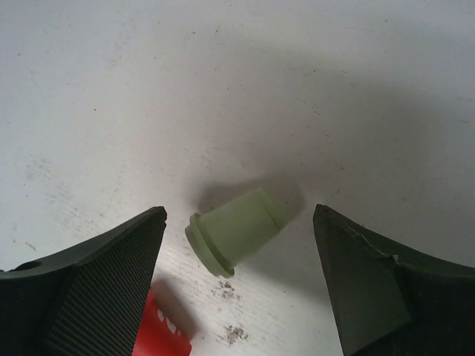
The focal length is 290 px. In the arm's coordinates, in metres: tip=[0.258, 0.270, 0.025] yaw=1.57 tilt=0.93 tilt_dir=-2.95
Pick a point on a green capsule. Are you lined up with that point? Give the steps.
Green capsule: at (234, 231)
Going straight down, the gripper lands at: (228, 215)
Error right in the picture ≈ 0.006 m
Error up in the picture ≈ -0.006 m
Picture right, in the arm's axes = (cos(yaw), sin(yaw)) = (cos(1.57), sin(1.57)) = (0.001, 1.000)
Picture up, in the arm's axes = (-sin(yaw), cos(yaw)) = (-1.000, 0.001)
Move = error right · picture right + error up · picture up = 0.006 · (0.001, 1.000) + (-0.006) · (-1.000, 0.001) = (0.006, 0.006) m
Goal = tip + move = (0.258, 0.270) + (0.006, 0.006) = (0.264, 0.276) m
Length of the move = √(0.006² + 0.006²) = 0.008 m
Lined up (within 0.02 m)? 0.008 < 0.02, so yes
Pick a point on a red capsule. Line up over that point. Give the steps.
Red capsule: at (167, 337)
Going straight down, the gripper lands at: (228, 215)
Error right in the picture ≈ -0.033 m
Error up in the picture ≈ -0.065 m
Picture right, in the arm's axes = (cos(yaw), sin(yaw)) = (cos(1.57), sin(1.57)) = (0.001, 1.000)
Picture up, in the arm's axes = (-sin(yaw), cos(yaw)) = (-1.000, 0.001)
Move = error right · picture right + error up · picture up = -0.033 · (0.001, 1.000) + (-0.065) · (-1.000, 0.001) = (0.065, -0.033) m
Goal = tip + move = (0.258, 0.270) + (0.065, -0.033) = (0.323, 0.237) m
Length of the move = √(0.065² + (-0.033)²) = 0.073 m
Already lined up (within 0.02 m)? 0.073 ≥ 0.02, so no
